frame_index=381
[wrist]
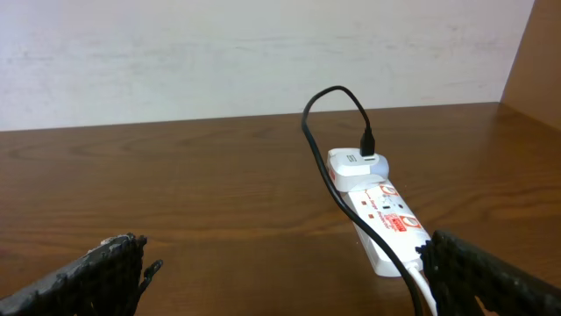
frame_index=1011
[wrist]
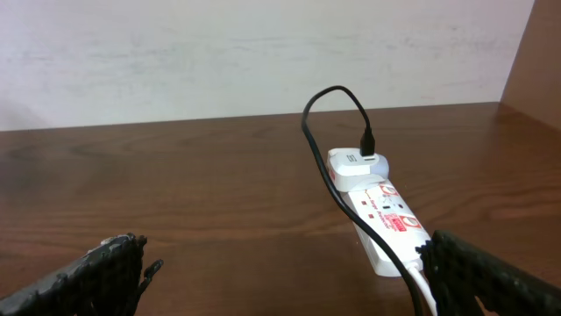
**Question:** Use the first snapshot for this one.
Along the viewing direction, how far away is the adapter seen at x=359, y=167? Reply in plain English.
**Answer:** It's about 339 millimetres away.

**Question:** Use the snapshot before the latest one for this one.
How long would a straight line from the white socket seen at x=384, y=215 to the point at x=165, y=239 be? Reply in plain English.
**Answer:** Close to 248 millimetres.

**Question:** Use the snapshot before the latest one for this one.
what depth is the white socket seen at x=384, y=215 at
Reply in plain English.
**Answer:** 309 millimetres from the camera.

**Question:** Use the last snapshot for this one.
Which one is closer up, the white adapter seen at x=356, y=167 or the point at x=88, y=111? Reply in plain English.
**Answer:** The white adapter seen at x=356, y=167, by the look of it.

